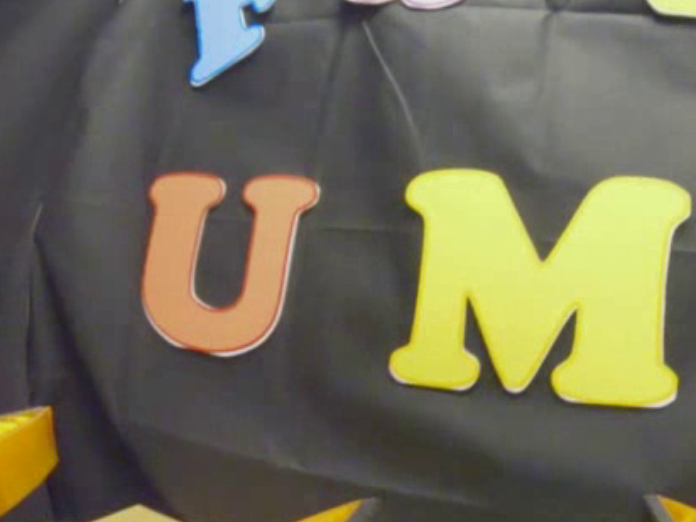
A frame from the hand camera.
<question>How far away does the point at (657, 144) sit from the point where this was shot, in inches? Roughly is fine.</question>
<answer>Estimated at 23 inches.</answer>
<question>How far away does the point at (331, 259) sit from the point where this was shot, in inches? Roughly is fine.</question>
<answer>Estimated at 29 inches.</answer>
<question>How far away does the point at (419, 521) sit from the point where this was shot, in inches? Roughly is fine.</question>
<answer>Estimated at 25 inches.</answer>
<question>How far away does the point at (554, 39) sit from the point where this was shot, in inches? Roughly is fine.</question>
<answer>Estimated at 26 inches.</answer>
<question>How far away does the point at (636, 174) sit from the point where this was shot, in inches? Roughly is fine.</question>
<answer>Estimated at 23 inches.</answer>
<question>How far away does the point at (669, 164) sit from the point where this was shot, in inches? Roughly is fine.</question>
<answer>Estimated at 22 inches.</answer>
